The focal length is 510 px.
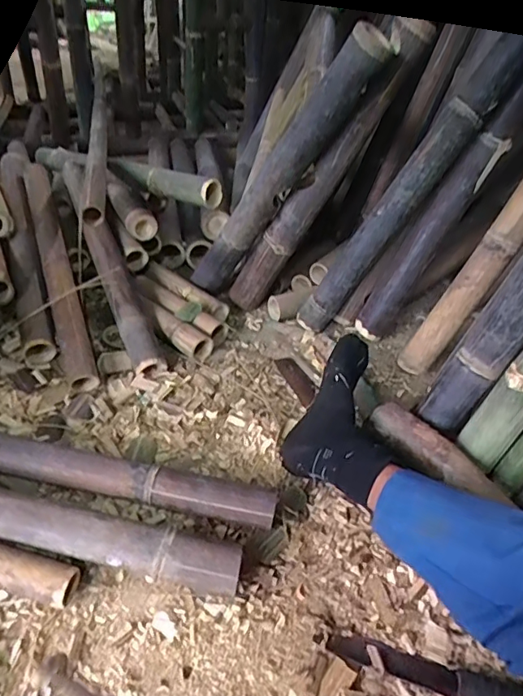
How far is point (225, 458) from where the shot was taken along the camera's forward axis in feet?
2.56

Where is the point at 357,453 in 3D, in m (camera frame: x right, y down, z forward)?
(0.132, 0.146, 0.699)

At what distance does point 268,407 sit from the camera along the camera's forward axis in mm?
853

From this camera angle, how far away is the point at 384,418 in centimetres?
79.0

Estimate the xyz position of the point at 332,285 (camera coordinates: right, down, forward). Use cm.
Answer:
(14.2, -12.4, 101.4)

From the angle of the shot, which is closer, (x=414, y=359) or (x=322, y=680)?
(x=322, y=680)

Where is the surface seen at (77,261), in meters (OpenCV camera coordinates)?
(-0.390, -0.183, 1.079)

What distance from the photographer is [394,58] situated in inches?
31.40

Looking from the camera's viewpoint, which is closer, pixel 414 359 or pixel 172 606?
pixel 172 606

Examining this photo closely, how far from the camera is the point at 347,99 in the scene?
81.8 centimetres

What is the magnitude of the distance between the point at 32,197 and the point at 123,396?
0.55 meters

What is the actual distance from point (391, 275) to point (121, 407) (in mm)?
570

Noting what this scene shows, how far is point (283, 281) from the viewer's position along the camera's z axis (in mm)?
1215

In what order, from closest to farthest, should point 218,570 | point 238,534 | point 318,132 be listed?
point 218,570 → point 238,534 → point 318,132

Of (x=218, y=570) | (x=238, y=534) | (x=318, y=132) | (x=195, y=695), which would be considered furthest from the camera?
(x=318, y=132)

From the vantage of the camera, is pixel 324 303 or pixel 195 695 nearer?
pixel 195 695

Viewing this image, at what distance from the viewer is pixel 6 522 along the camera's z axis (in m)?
0.60

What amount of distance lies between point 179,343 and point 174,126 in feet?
5.00

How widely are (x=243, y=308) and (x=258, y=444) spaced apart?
0.40m

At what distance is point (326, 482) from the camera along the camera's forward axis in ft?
2.38

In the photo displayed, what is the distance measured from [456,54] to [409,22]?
0.833ft

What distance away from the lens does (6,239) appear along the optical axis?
3.412 feet

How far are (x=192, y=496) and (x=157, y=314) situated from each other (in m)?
0.45
